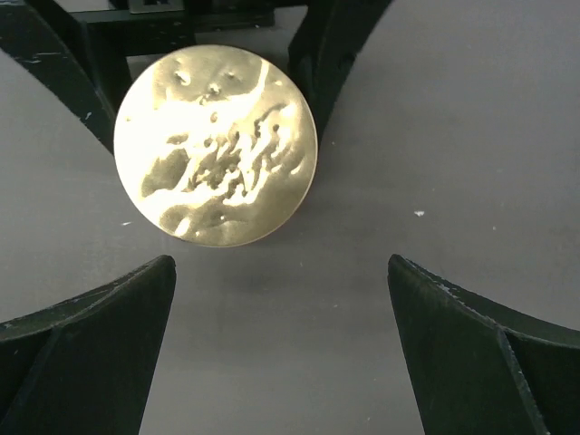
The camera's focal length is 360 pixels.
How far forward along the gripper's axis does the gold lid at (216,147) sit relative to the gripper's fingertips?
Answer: 0.034m
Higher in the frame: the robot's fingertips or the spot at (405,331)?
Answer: the robot's fingertips
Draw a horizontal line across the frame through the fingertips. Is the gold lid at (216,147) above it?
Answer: yes
